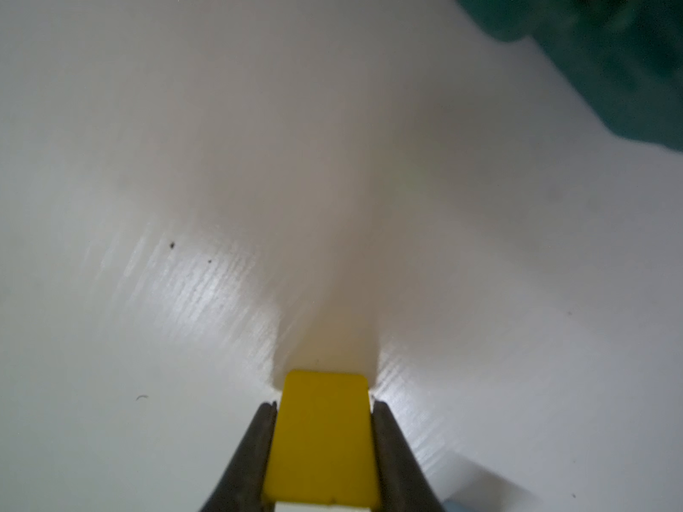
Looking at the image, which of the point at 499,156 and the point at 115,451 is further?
the point at 115,451

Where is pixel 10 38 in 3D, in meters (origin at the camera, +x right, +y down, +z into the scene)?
(-0.079, -0.049, 0.063)

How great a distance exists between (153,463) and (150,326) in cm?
6.6

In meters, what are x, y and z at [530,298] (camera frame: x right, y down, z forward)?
(0.058, 0.012, 0.093)

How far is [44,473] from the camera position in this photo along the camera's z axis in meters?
0.117

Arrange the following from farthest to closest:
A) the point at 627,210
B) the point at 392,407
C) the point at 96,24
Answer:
the point at 392,407 → the point at 627,210 → the point at 96,24

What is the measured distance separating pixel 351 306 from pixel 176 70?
77 millimetres

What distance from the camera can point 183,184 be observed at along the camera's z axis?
7.7 centimetres

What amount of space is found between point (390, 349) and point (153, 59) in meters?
0.103

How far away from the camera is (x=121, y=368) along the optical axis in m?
0.098

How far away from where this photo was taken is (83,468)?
0.116 metres

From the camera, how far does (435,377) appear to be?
10.4 cm

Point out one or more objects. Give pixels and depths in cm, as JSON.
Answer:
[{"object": "small yellow block", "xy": [322, 442], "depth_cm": 7.7}]

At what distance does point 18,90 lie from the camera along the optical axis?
0.219 feet

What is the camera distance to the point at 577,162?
79mm

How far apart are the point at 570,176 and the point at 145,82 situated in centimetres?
11.2

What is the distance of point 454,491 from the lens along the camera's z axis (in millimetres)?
125
